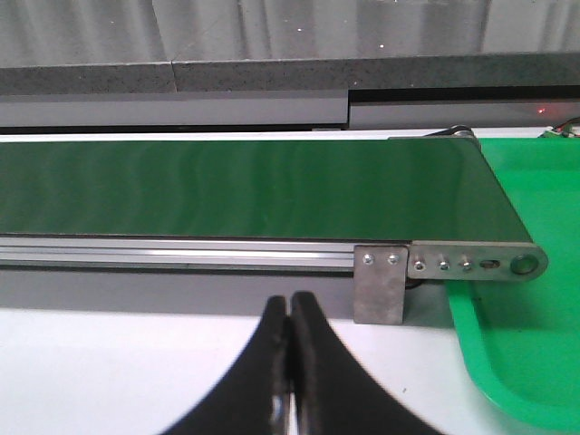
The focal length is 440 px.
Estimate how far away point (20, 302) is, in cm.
36.1
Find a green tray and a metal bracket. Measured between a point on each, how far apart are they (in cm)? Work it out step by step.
Green tray: pixel (518, 330), depth ≈ 29.9 cm
Metal bracket: pixel (379, 265), depth ≈ 28.6 cm
Gap in the image plane ≈ 10.5 cm
Depth gap = 29.9 - 28.6 = 1.3 cm
Straight-line distance = sqrt(gap in the image plane^2 + depth gap^2) = sqrt(10.5^2 + 1.3^2) = 10.6 cm
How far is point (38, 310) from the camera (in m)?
0.352
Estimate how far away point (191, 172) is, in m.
0.374
